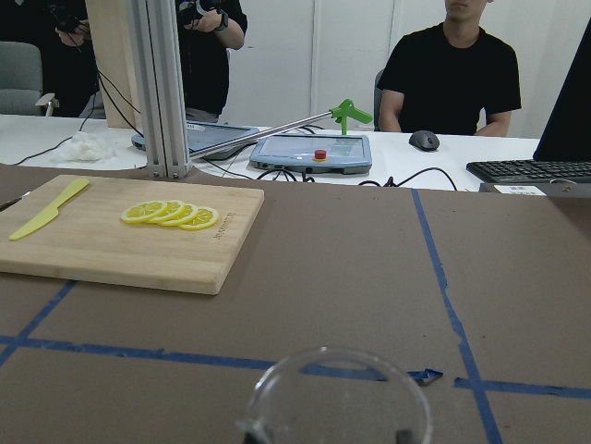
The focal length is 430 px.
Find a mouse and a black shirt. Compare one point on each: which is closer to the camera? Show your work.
Mouse: at (423, 139), depth ≈ 120.3 cm
Black shirt: at (446, 82), depth ≈ 159.3 cm
Depths: 120.3 < 159.3
Closer: mouse
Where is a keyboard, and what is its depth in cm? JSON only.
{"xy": [503, 171], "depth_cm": 100.6}
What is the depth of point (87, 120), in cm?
140.5
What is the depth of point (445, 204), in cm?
64.2
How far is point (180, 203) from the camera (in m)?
0.56
